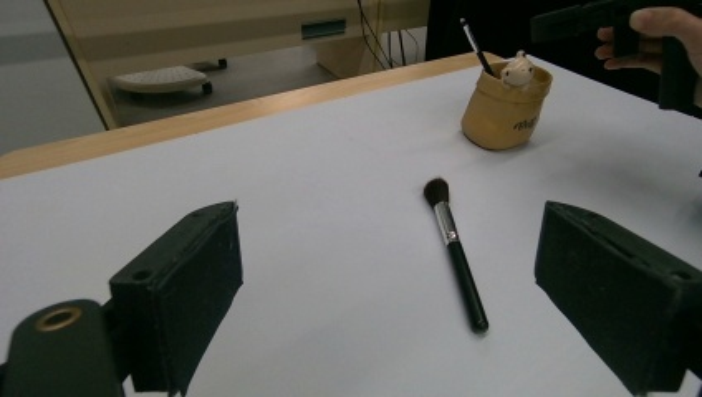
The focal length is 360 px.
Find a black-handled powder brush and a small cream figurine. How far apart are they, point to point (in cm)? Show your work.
Black-handled powder brush: at (437, 186), depth ~ 33.1 cm
Small cream figurine: at (517, 71), depth ~ 34.5 cm
Gap across the image ~ 13.7 cm
Depth gap = 34.5 - 33.1 = 1.4 cm
Total distance = sqrt(gap across the image**2 + depth gap**2) = sqrt(13.7**2 + 1.4**2) = 13.8 cm
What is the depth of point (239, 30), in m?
1.381
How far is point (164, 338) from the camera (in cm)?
6.6
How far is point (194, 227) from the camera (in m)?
0.083
